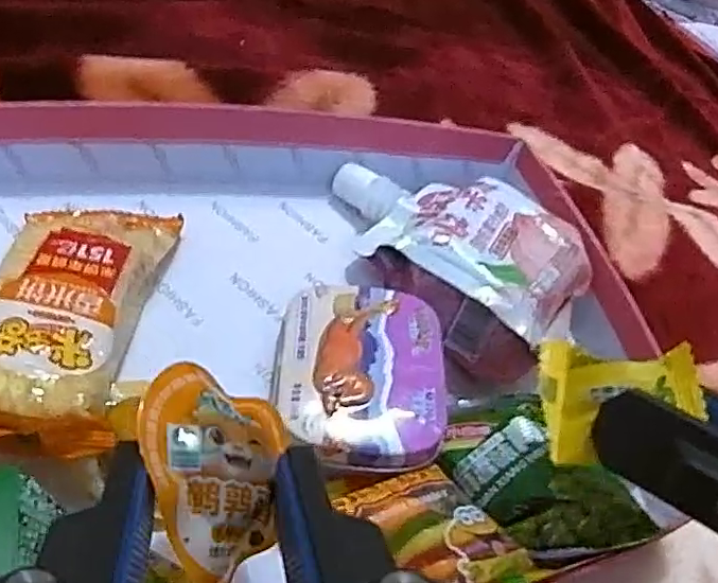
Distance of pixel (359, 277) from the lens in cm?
23.3 centimeters.
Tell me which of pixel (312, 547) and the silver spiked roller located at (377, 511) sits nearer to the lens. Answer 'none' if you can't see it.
none
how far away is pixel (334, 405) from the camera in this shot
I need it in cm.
Depth: 17.1 centimeters.
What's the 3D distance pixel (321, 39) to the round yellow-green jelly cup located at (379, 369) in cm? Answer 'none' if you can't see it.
none
